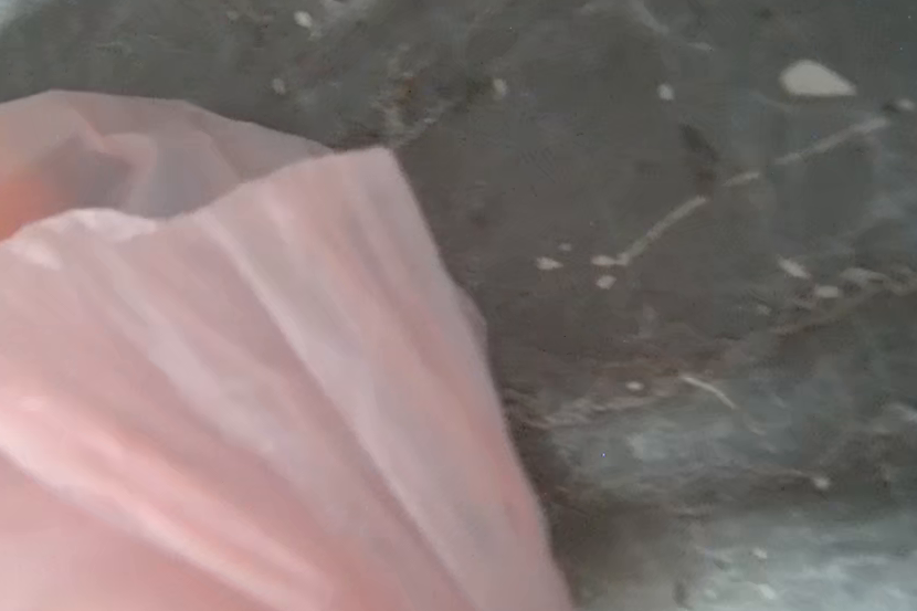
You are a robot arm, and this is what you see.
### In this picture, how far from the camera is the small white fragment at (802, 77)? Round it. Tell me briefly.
Somewhere near 12 centimetres.

